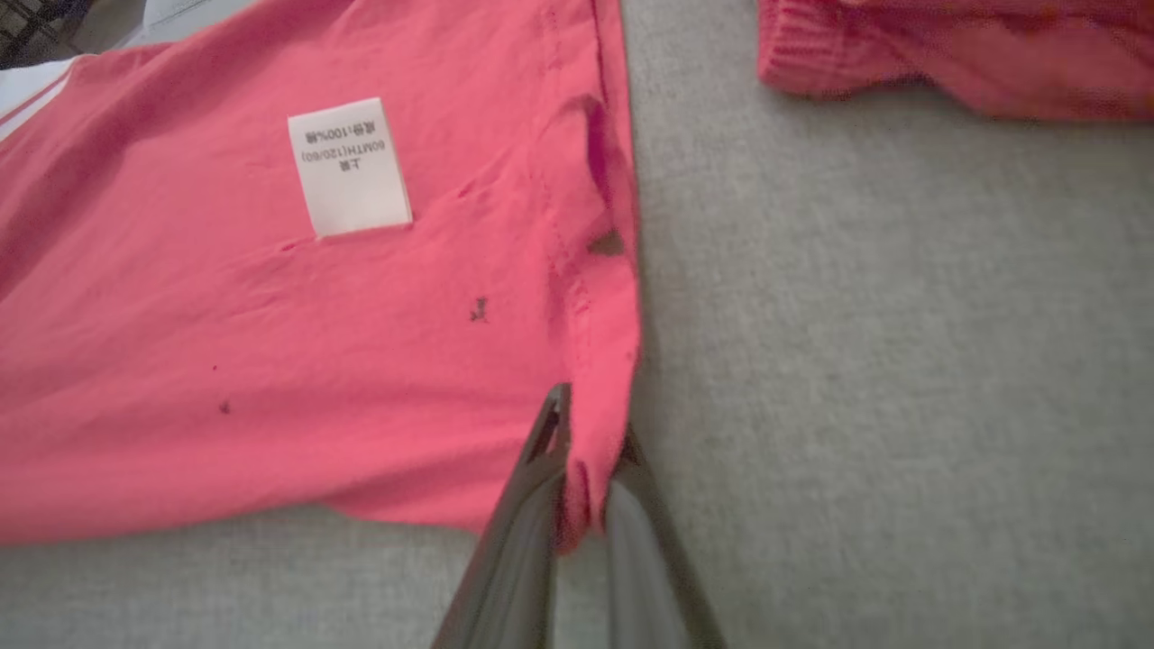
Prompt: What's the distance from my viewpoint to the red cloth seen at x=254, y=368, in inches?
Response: About 4.7 inches.

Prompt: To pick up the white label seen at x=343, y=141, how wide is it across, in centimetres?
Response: I'd put it at 2.6 centimetres.

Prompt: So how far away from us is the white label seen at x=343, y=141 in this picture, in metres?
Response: 0.114 metres, roughly.

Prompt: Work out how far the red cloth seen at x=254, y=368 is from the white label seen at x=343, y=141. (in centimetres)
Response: Roughly 6.5 centimetres.

